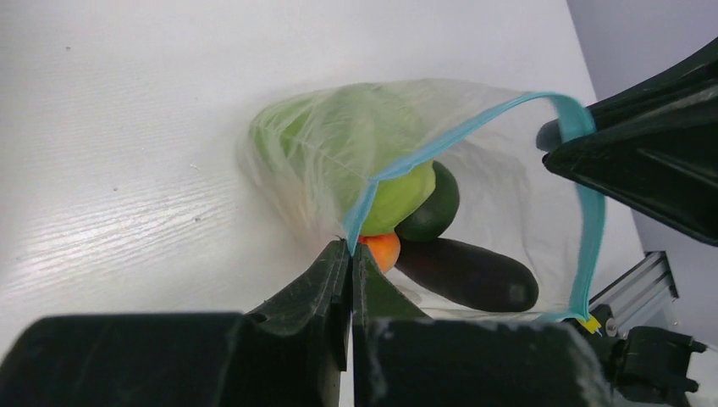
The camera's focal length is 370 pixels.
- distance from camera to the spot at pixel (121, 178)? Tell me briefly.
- The spot at pixel (121, 178) is at a depth of 316 mm.
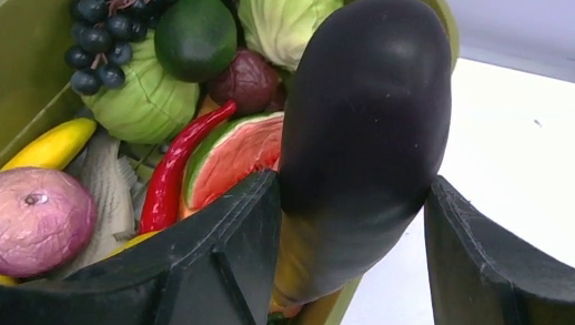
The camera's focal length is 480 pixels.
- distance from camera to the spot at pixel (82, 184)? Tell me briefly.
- The spot at pixel (82, 184) is at a depth of 408 mm.
